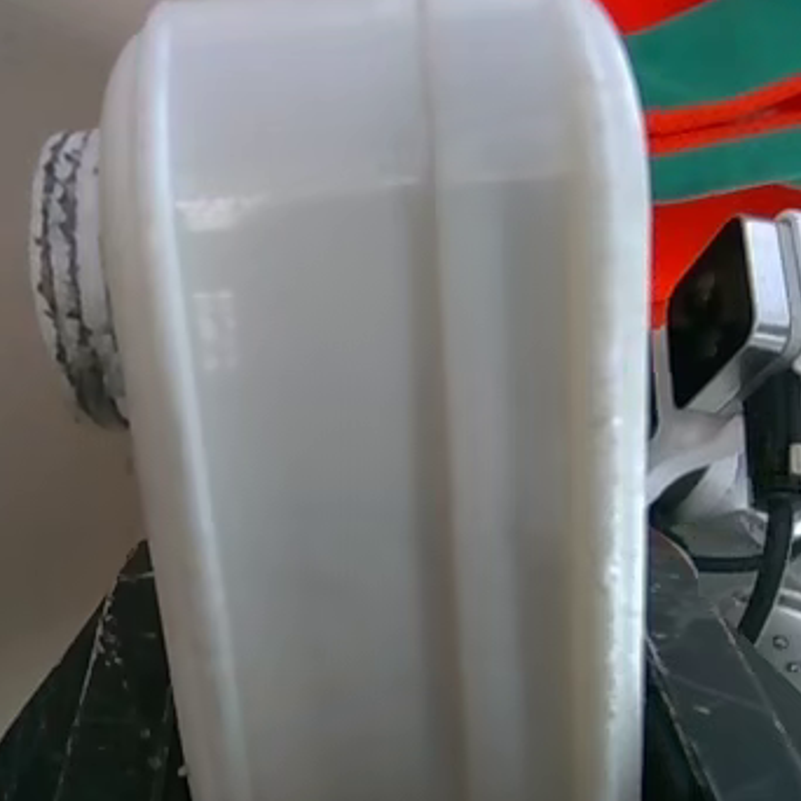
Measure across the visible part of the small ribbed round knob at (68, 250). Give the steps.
Physical span ≈ 2.1 cm
Edges: (56, 134), (86, 416)
Span in pixels = √((86 - 56)² + (416 - 134)²) = 284 px
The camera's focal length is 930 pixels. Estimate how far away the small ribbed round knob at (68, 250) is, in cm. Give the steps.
Depth = focal length · physical span / span in pixels = 930 · 2.1 / 284 = 6.9 cm
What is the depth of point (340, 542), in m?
0.059
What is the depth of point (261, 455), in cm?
5.9
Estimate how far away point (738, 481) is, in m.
0.272
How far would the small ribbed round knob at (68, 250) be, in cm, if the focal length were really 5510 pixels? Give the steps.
Depth = focal length · physical span / span in pixels = 5510 · 2.1 / 284 = 40.7 cm
